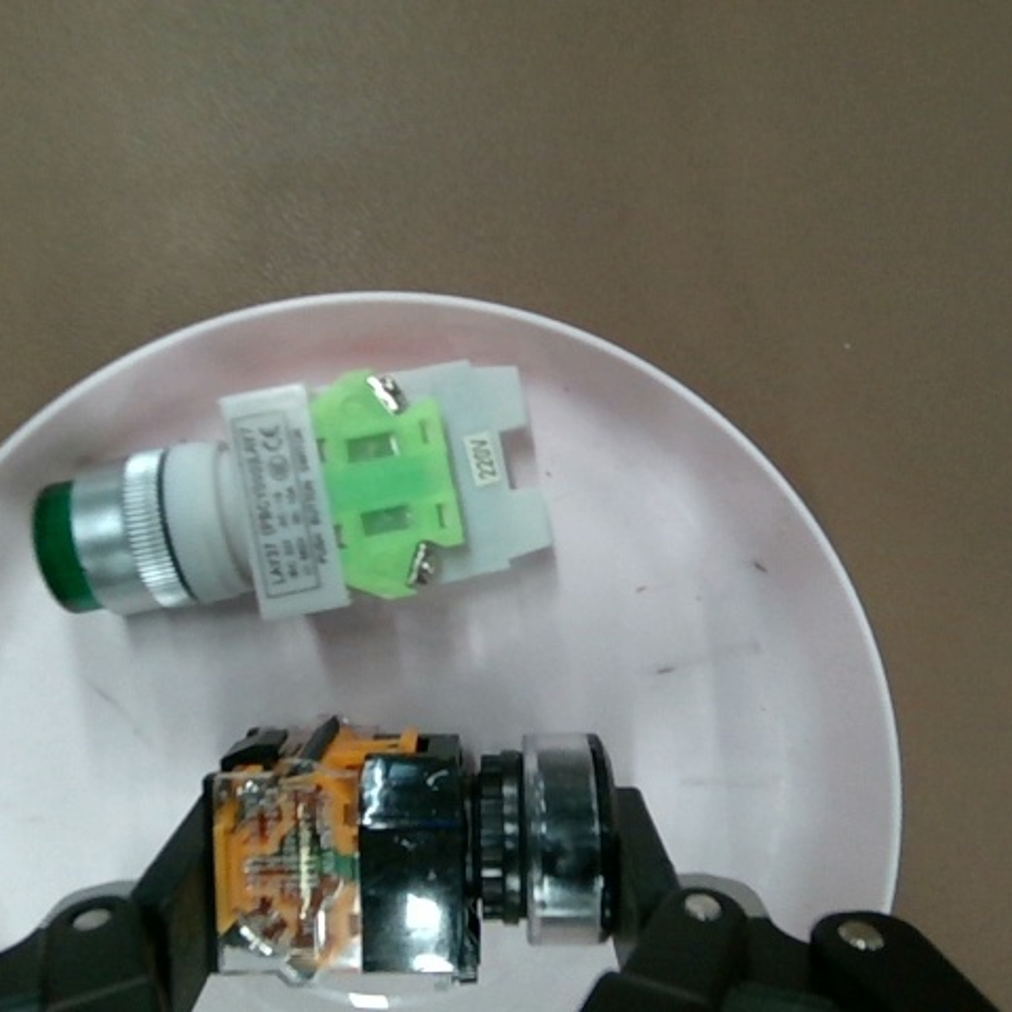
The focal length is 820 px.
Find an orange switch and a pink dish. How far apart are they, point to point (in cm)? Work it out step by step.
Orange switch: at (393, 842), depth ≈ 13.1 cm
Pink dish: at (787, 635), depth ≈ 15.8 cm
Gap across the image ≈ 7.9 cm
Depth gap = 15.8 - 13.1 = 2.7 cm
Distance = √(gap across the image² + depth gap²) = √(7.9² + 2.7²) = 8.3 cm
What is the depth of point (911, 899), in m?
0.16
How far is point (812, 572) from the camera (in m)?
0.15
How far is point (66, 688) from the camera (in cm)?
15.4
